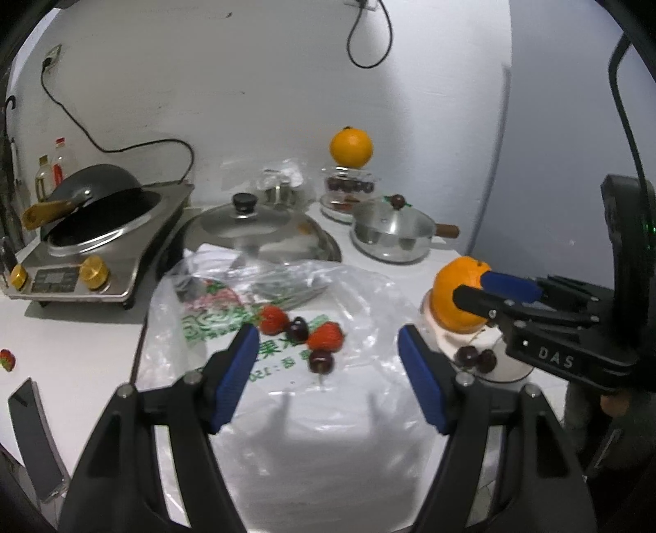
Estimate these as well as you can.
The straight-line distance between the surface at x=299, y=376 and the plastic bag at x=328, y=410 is 4.8 centimetres.
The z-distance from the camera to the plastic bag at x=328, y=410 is 20.8 centimetres.
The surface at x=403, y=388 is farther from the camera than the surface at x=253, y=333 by 11.0 centimetres.
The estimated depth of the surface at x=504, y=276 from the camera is 16.7 centimetres.
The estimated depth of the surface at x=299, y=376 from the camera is 23.9 centimetres.
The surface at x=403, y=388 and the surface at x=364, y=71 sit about 68.9 centimetres from each other.
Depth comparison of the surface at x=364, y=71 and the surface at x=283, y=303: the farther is the surface at x=364, y=71.
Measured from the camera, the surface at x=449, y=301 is 27.0 centimetres away.
